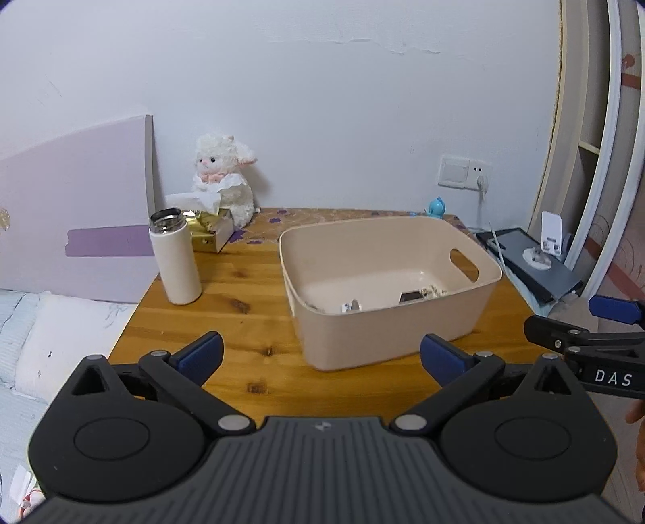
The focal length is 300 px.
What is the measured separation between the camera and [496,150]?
2.383 feet

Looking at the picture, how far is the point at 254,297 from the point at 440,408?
17.82 inches

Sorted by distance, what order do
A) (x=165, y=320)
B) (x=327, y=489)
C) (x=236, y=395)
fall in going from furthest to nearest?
(x=165, y=320) > (x=236, y=395) > (x=327, y=489)

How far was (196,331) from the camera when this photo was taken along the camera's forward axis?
0.420 meters

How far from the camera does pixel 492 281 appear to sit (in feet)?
1.140

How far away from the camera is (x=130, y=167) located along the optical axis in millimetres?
643

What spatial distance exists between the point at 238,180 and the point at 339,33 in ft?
1.423

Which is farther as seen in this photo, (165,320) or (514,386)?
(165,320)

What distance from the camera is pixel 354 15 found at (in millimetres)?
534

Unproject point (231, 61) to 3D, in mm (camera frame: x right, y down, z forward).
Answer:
(-220, -486, 584)

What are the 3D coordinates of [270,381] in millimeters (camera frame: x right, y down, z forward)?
(-67, 151, 356)

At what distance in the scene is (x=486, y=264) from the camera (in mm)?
409

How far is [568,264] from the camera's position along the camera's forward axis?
71.5cm

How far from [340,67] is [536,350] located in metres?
0.720

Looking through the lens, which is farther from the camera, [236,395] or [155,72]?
[155,72]

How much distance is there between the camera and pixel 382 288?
51.8 centimetres

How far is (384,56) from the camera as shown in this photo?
1.949 ft

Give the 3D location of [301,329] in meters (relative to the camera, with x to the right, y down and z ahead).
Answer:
(-0.025, 0.078, 0.343)

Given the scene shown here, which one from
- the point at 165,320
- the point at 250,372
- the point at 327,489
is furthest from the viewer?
the point at 165,320

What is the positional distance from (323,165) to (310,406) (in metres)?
0.597

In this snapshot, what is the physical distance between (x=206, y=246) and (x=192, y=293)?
0.155 m

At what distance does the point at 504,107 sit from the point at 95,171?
1.162 metres
